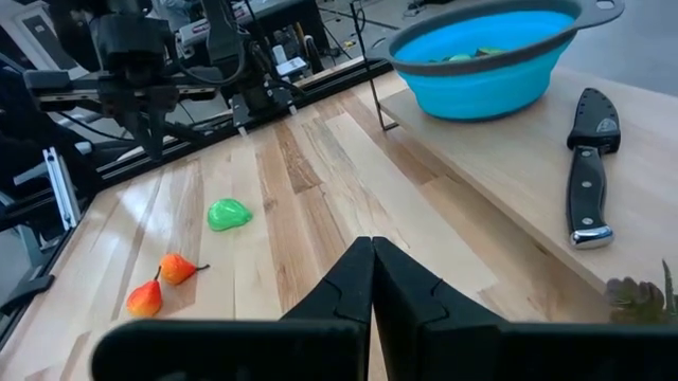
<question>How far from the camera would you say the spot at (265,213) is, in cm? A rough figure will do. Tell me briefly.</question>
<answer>Roughly 44 cm.</answer>
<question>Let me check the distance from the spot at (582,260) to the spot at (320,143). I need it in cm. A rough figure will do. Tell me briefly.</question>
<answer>Just about 40 cm.</answer>
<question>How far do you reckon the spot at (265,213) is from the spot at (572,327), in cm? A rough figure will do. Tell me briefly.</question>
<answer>approx 42 cm</answer>
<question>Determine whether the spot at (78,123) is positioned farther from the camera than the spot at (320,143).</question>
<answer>Yep</answer>
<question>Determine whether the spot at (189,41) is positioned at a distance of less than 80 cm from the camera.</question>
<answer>Nope</answer>
